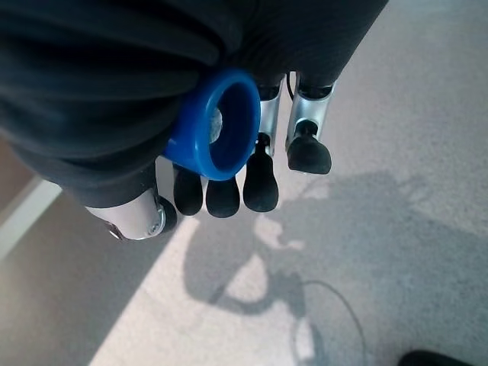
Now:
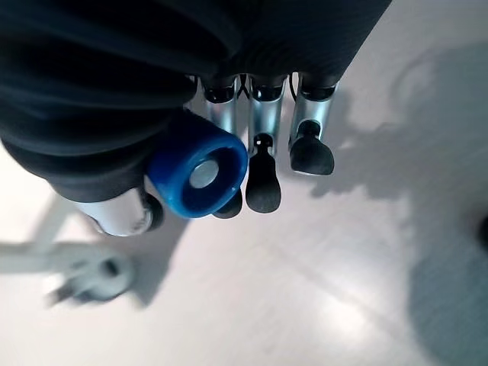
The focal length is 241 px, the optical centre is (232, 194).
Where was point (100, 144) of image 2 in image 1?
on the gripper
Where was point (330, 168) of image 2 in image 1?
on the gripper
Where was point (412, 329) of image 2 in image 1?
out of view
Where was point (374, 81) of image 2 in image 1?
[277, 208]
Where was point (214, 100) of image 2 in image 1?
moved
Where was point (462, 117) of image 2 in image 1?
[352, 245]
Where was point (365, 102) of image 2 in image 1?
[272, 227]
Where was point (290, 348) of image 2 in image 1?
out of view
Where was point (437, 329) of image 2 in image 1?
out of view
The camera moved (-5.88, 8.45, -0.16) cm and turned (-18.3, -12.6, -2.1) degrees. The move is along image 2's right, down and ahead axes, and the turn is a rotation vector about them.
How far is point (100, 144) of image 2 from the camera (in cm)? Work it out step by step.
Same point in image 1: it moves with the camera, so can't triangulate
Depth ~ 6.4 cm
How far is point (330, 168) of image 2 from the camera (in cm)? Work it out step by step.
Same point in image 1: it moves with the camera, so can't triangulate
Depth ~ 12.5 cm
